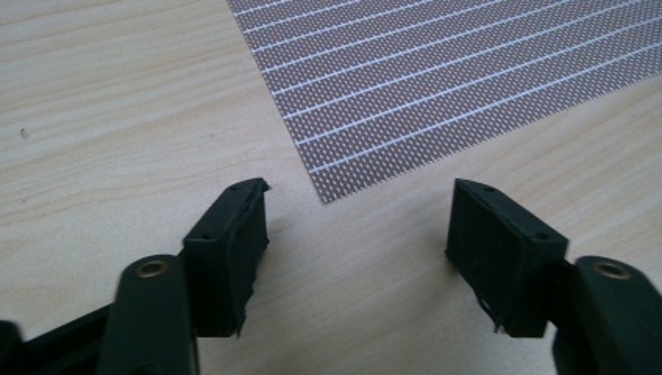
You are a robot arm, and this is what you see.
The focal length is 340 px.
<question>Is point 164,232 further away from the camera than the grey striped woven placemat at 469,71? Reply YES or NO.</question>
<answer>NO</answer>
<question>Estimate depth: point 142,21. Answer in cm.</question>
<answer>15 centimetres</answer>
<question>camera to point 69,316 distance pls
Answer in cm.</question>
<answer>10 centimetres</answer>
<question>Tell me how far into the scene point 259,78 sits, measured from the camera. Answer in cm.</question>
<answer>14 centimetres</answer>
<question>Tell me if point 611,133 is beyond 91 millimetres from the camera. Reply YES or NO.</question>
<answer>YES</answer>
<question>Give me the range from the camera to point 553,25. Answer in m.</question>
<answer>0.15 metres</answer>
